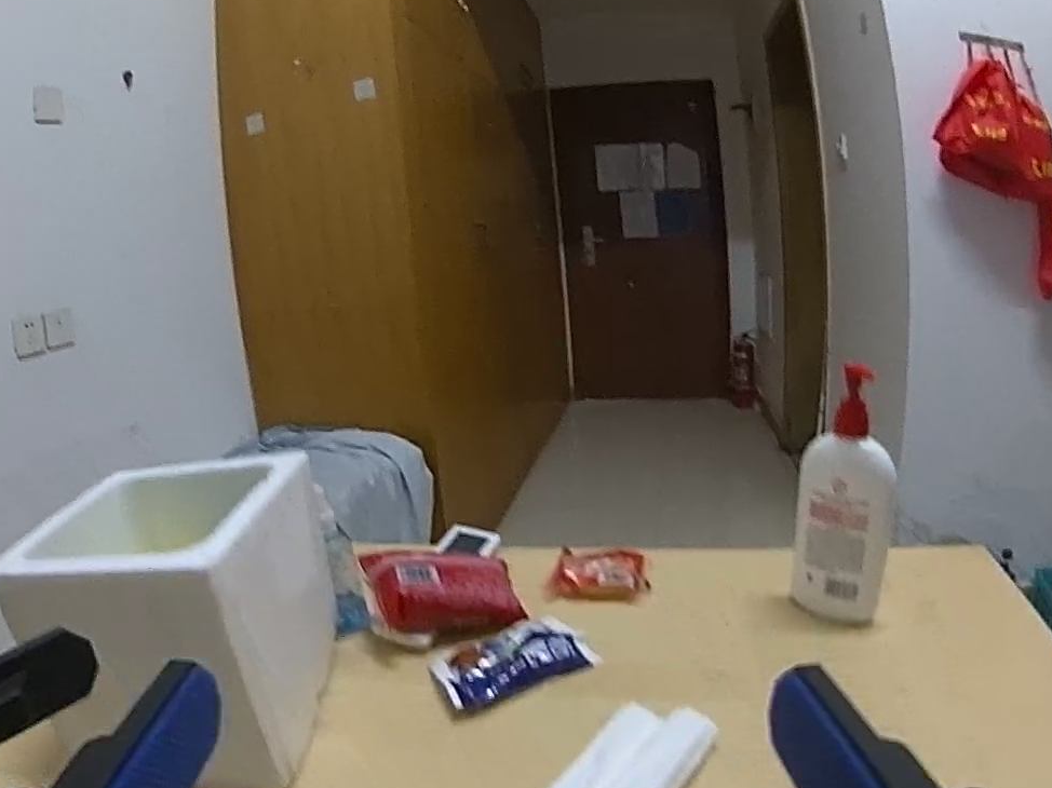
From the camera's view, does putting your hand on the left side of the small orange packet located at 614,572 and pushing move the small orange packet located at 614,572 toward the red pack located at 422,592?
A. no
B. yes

A. no

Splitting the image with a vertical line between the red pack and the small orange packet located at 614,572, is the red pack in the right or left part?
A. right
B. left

B. left

